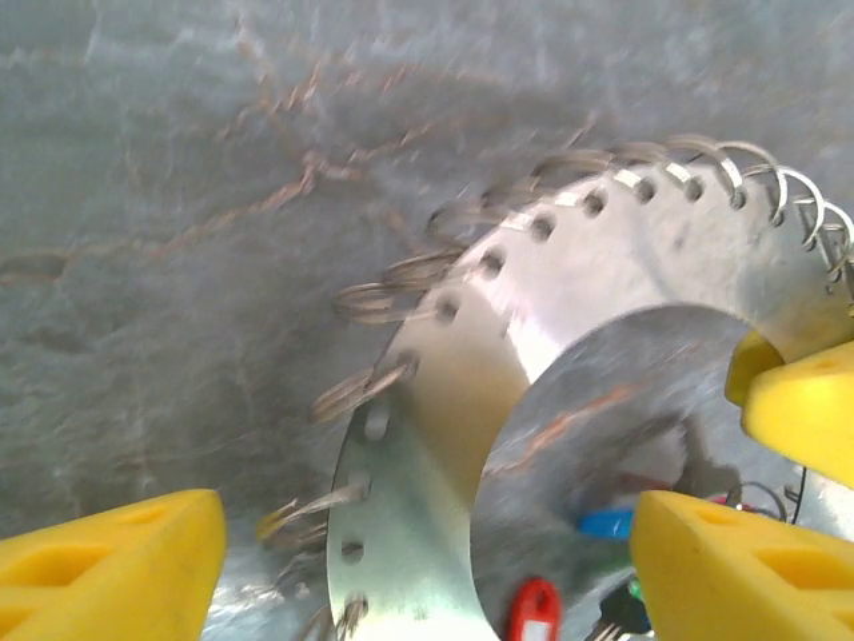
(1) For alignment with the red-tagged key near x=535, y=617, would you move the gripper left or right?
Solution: To grasp the red-tagged key near x=535, y=617, the jaws have to slide right.
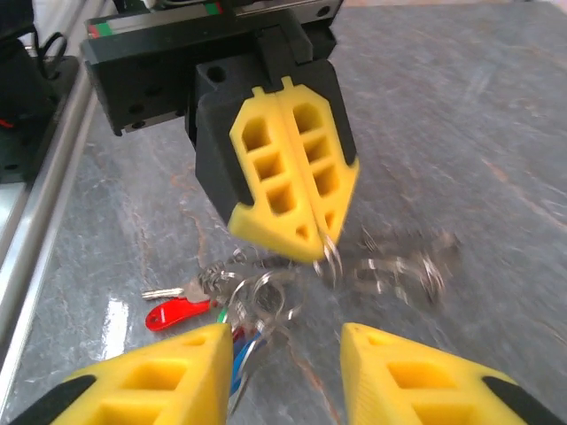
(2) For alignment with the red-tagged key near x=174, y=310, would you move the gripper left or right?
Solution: To grasp the red-tagged key near x=174, y=310, the jaws have to slide left.
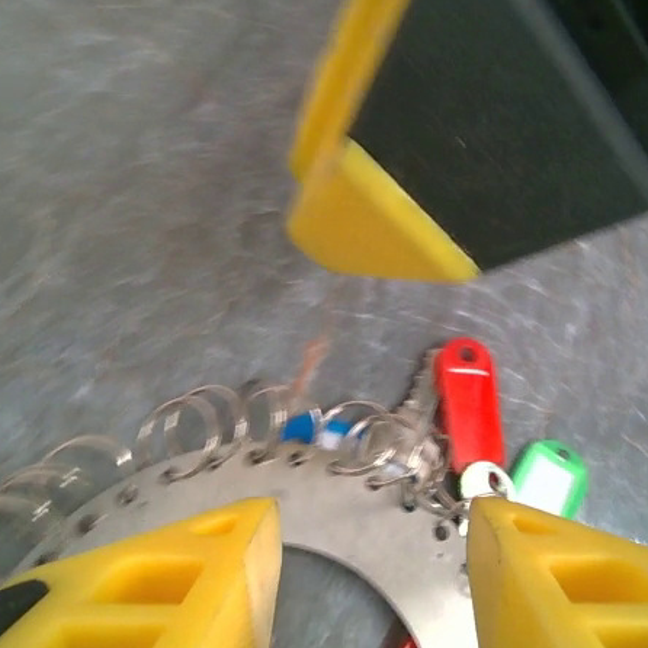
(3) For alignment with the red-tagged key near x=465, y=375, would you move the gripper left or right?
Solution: To grasp the red-tagged key near x=465, y=375, the jaws have to slide right.
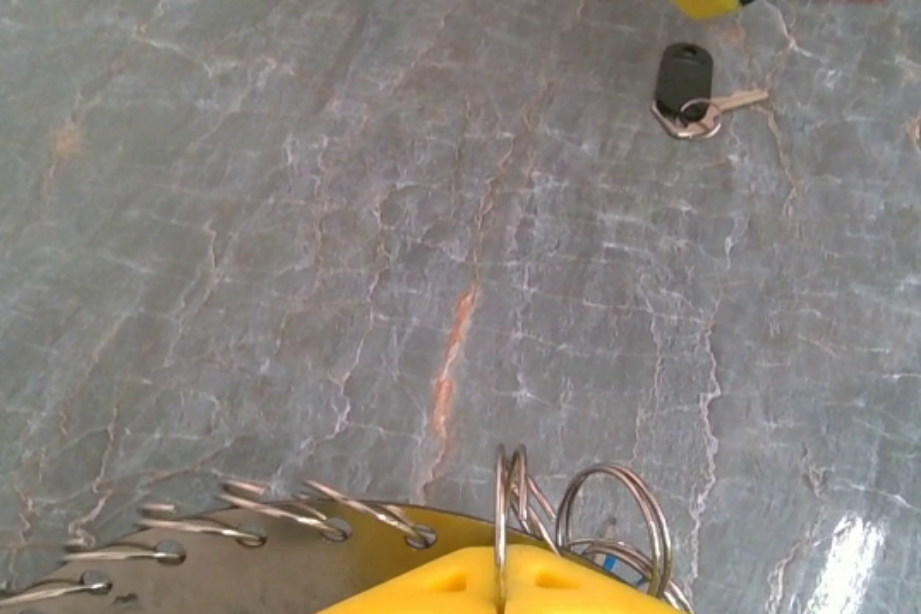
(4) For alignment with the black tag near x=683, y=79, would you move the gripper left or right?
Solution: To grasp the black tag near x=683, y=79, the jaws have to slide right.
